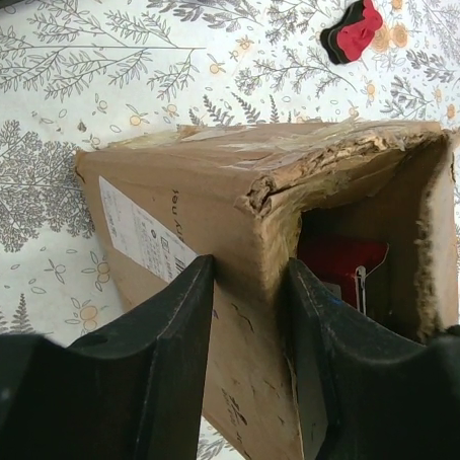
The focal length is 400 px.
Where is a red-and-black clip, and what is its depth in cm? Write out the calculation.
Location: (343, 40)
Edges: (328, 56), (376, 11)
Span in pixels = √((376 − 328)² + (56 − 11)²) = 66 px
Physical span ≈ 7.4 cm
Depth = focal length × physical span ÷ span in pixels = 400 × 7.4 ÷ 66 = 44.8 cm
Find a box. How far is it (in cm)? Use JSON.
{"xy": [233, 194], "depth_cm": 11.7}
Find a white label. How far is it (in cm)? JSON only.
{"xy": [138, 236], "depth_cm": 21.0}
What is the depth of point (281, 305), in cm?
12.6
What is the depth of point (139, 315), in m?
0.091
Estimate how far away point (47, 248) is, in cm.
29.0
